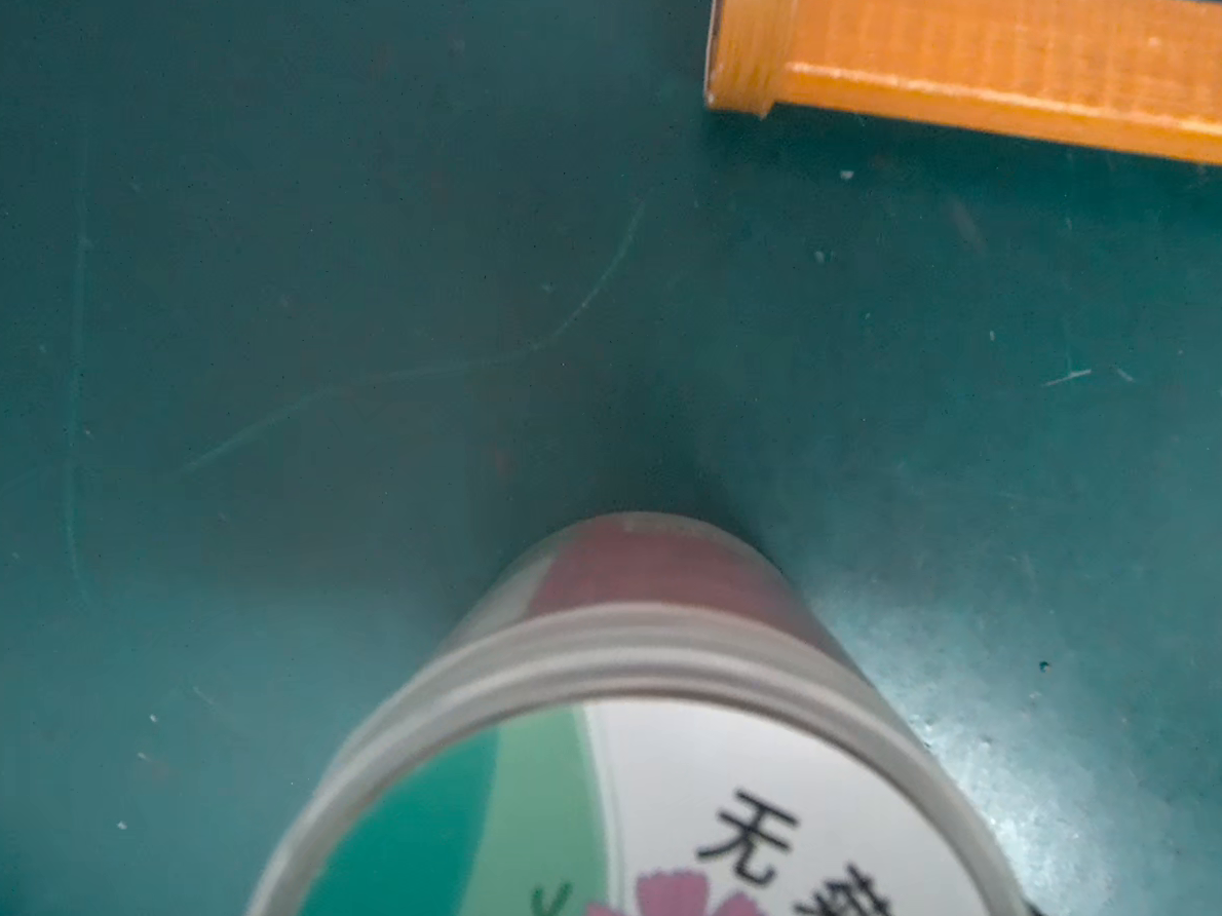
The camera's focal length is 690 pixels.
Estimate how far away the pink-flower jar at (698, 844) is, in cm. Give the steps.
True size ≈ 6.9 cm
Edge pixels: (280, 844), (994, 844)
Apparent size = 994 − 280 = 714 px
Distance from the camera = focal length × true size / apparent size = 690 × 6.9 / 714 = 6.7 cm
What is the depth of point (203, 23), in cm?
13.0
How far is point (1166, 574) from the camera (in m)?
0.15
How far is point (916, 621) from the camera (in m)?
0.15
